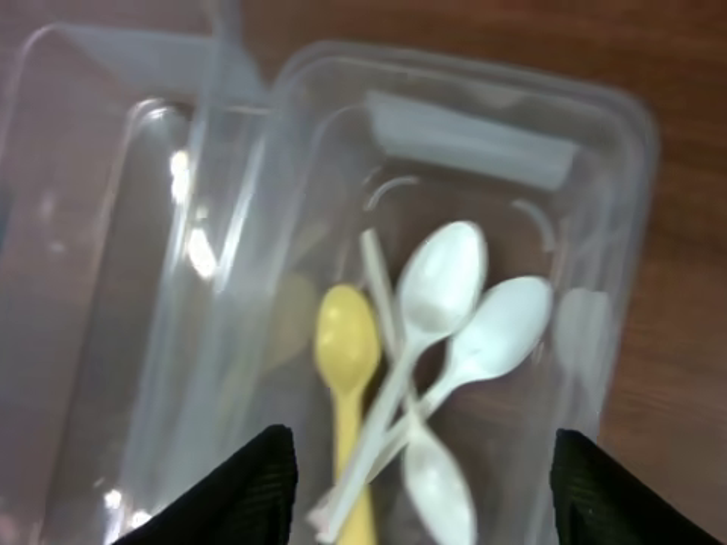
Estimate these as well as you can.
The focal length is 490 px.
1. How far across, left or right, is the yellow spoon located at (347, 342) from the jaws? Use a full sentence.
The lateral shift required before the jaws line up with the yellow spoon located at (347, 342) is 38 millimeters left.
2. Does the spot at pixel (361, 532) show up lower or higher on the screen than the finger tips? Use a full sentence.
In the photo, the spot at pixel (361, 532) appears lower than the finger tips.
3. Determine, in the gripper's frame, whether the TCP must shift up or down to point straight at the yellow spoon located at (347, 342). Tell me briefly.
Shift down.
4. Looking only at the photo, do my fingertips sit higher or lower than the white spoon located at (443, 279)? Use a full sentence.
The fingertips are lower in the photo.
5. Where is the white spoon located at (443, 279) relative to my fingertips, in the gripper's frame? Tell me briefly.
Shift 9 millimeters right, 35 millimeters down and 151 millimeters forward.
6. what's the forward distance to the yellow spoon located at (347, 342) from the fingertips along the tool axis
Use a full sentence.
Along where the gripper points, the separation between its tips and the yellow spoon located at (347, 342) is 137 millimeters.
